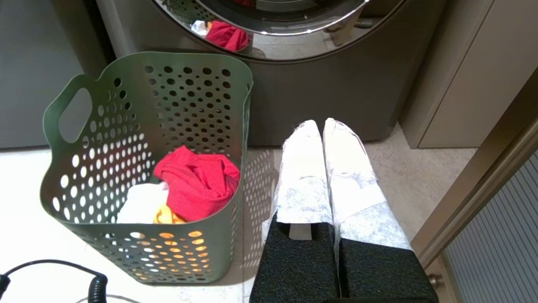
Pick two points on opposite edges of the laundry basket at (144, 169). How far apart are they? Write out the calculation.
Physical size ≈ 43.8 cm
Edges: (140, 281), (150, 52)
Size in the image = √((150 − 140)² + (281 − 52)²) = 229 px
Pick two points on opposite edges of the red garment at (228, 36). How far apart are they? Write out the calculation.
Physical size ≈ 7.4 cm
Edges: (210, 28), (246, 45)
Size in the image = √((246 − 210)² + (45 − 28)²) = 40 px
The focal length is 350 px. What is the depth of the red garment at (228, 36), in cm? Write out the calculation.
Depth = focal length × physical size / size in the image = 350 × 7.4 / 40 = 64.8 cm
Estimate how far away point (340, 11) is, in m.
0.67
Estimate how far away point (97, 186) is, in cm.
61.0
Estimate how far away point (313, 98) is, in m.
0.82
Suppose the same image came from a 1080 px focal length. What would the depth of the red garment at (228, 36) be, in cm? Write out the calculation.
Depth = focal length × physical size / size in the image = 1080 × 7.4 / 40 = 199.8 cm
